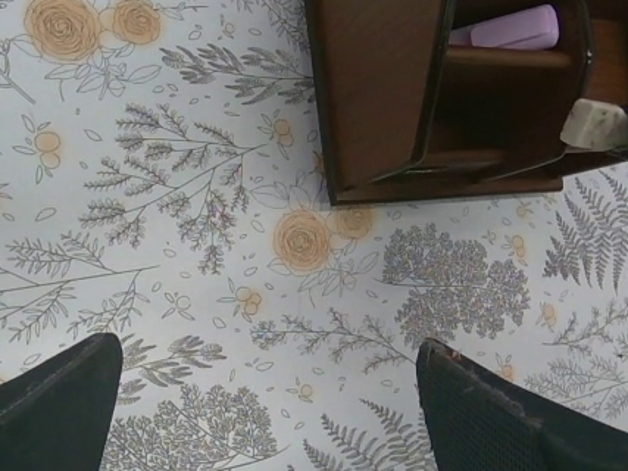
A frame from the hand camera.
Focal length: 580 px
Q: Please say if the organizer near (425, 118) is on the left or right of the tool.
A: right
Q: How far in front of the end effector tip, along its axis, is the organizer near (425, 118)? I need it in centimeters. Roughly is fine.
A: 16 centimetres
